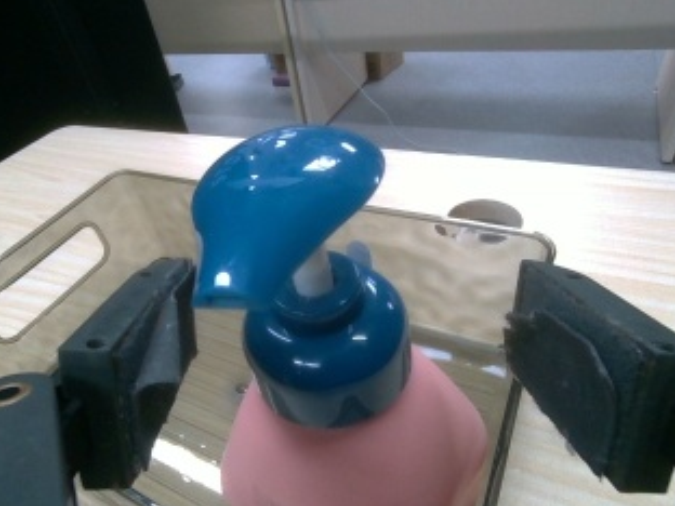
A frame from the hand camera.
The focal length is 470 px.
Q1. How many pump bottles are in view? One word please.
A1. One

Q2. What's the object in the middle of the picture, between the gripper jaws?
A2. It's a pink bottle with a blue pump top.

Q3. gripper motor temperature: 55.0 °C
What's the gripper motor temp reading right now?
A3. The gripper motor temperature reads 55.0 °C.

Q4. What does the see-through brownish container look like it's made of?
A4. It looks like it's made of translucent plastic.

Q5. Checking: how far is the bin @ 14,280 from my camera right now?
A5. 247 mm

